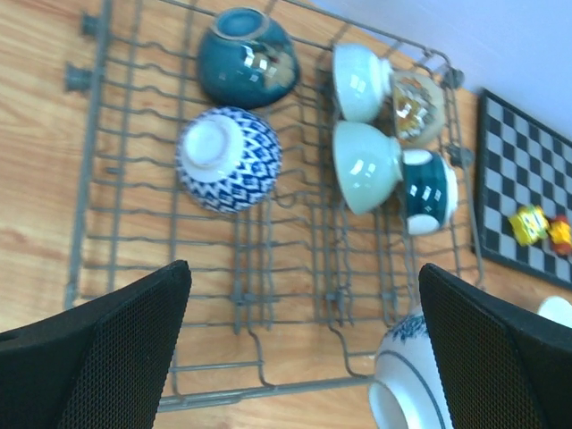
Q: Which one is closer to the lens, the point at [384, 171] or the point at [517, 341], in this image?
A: the point at [517, 341]
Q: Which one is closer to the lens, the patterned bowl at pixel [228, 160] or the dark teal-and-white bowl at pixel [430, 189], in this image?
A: the patterned bowl
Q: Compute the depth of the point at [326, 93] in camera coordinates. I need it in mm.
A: ~553mm
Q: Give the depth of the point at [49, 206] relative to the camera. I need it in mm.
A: ~385mm
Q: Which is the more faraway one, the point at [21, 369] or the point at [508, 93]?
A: the point at [508, 93]
